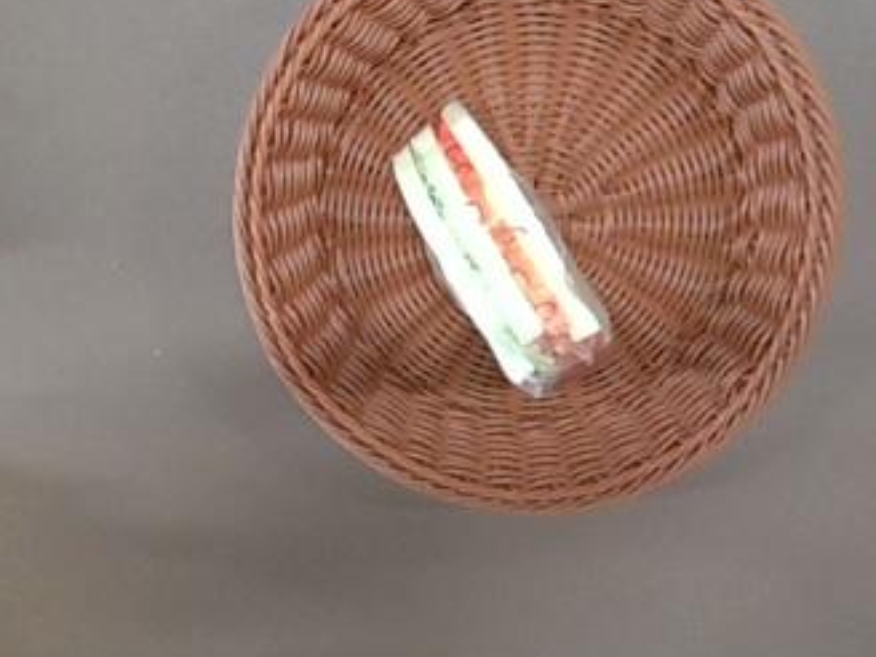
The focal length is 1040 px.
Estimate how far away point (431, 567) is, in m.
0.620
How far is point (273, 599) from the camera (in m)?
0.631
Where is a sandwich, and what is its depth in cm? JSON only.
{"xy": [500, 252], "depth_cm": 46.7}
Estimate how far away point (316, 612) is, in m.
0.633
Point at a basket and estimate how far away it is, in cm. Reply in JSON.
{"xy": [717, 110], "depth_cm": 52.1}
